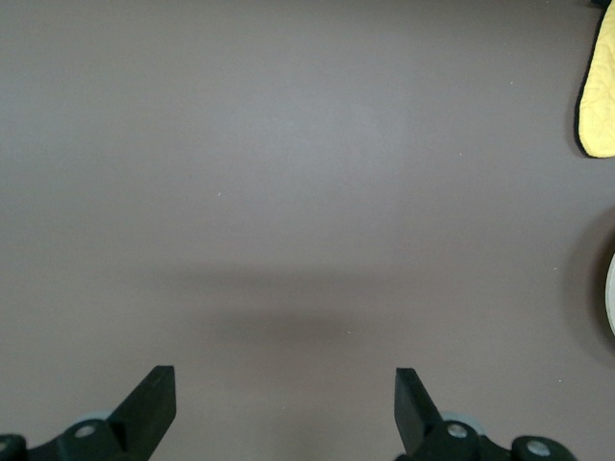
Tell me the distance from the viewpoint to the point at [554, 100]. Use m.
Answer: 0.559
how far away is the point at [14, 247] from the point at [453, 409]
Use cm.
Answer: 74.3
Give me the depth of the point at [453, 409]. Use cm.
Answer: 61.4
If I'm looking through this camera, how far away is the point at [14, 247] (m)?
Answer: 0.565
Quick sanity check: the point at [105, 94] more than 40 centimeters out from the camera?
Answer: yes
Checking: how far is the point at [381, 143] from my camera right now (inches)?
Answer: 22.1
